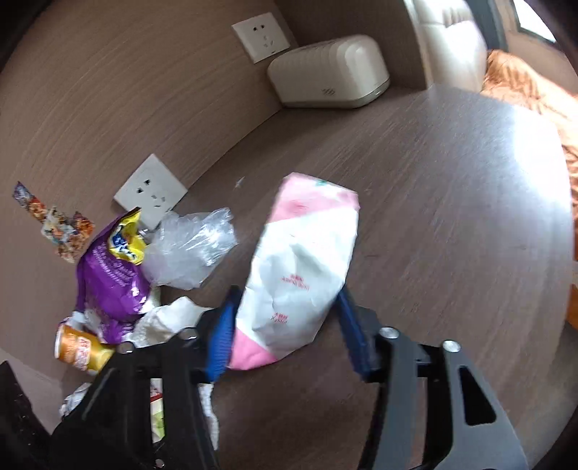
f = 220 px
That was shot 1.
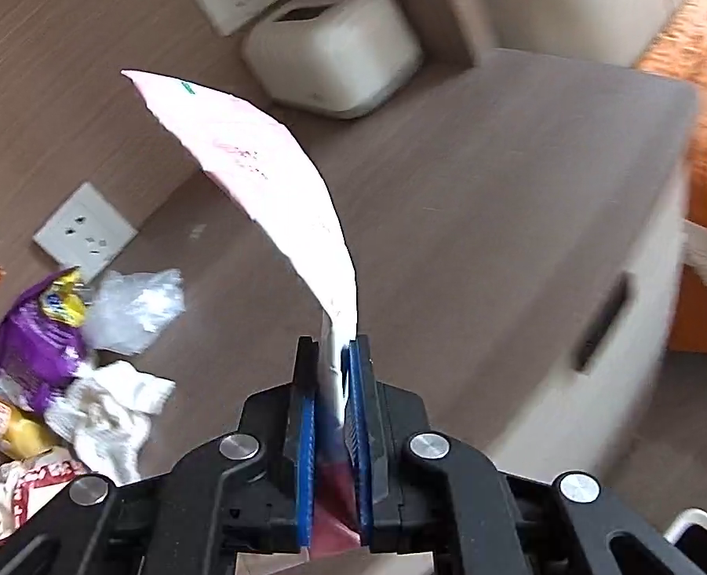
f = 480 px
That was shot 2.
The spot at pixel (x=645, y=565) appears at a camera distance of 5.3 cm.
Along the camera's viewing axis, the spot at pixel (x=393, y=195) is 34.5 cm out.
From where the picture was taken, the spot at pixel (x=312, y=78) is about 40.6 cm away.
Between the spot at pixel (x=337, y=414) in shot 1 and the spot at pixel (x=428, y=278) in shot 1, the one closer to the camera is the spot at pixel (x=337, y=414) in shot 1.
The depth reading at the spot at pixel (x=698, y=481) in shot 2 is 71.0 cm.
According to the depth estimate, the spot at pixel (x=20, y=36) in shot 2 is 33.5 cm from the camera.
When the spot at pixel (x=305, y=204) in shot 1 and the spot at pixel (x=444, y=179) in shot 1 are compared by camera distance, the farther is the spot at pixel (x=444, y=179) in shot 1.
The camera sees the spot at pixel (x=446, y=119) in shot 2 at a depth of 37.1 cm.
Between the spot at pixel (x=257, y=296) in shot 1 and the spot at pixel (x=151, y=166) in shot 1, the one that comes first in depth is the spot at pixel (x=257, y=296) in shot 1.
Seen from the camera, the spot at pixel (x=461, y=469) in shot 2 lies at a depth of 7.3 cm.
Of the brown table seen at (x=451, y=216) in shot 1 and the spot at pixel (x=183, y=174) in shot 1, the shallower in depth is the brown table seen at (x=451, y=216) in shot 1.
